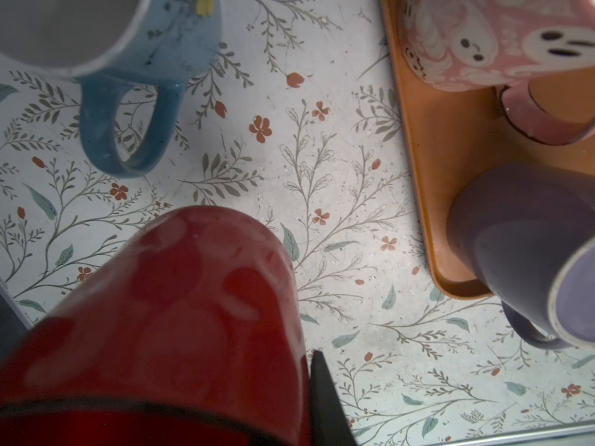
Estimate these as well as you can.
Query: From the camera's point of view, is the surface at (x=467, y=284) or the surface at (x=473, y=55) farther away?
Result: The surface at (x=467, y=284) is the farther one.
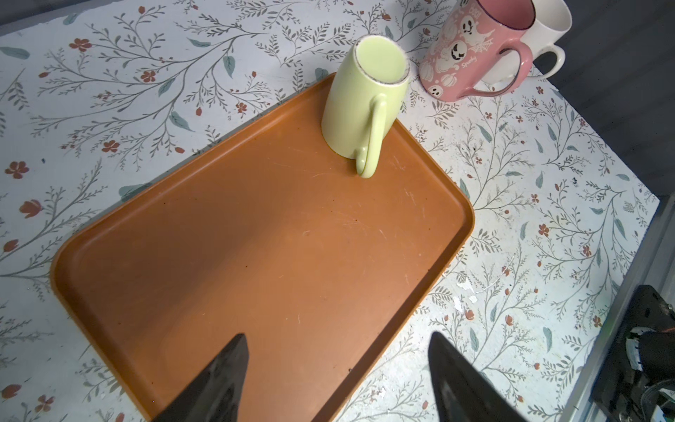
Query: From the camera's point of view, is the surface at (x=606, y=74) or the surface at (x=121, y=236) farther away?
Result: The surface at (x=606, y=74) is the farther one.
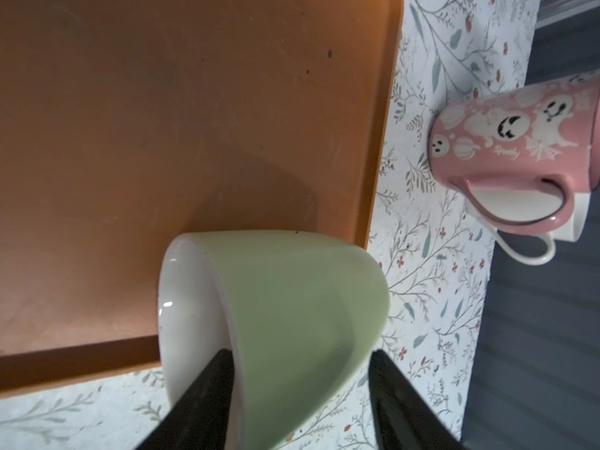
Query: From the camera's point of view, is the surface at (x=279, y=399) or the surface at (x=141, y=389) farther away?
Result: The surface at (x=141, y=389) is the farther one.
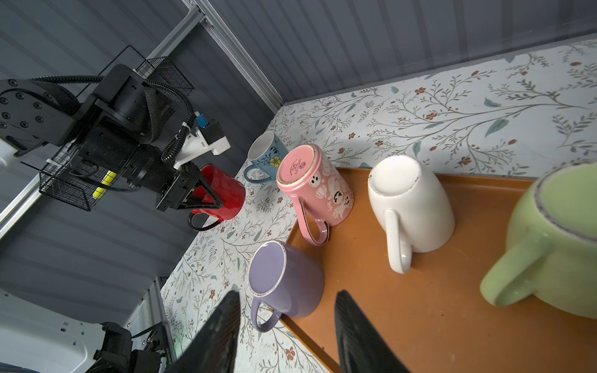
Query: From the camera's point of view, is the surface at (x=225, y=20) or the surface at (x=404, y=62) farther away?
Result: The surface at (x=225, y=20) is the farther one.
